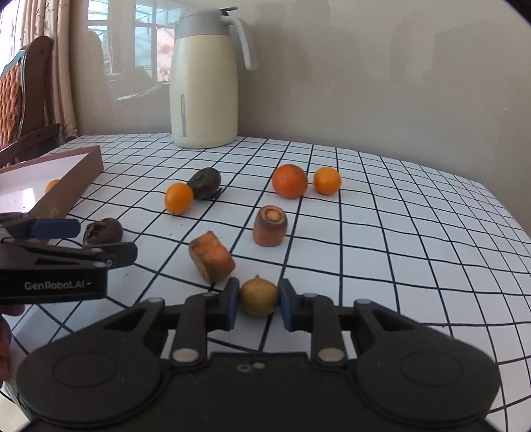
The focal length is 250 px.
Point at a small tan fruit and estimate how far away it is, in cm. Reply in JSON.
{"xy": [259, 296], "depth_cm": 13.0}
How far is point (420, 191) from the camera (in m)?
0.332
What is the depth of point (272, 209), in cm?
21.5
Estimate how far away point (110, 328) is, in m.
0.066
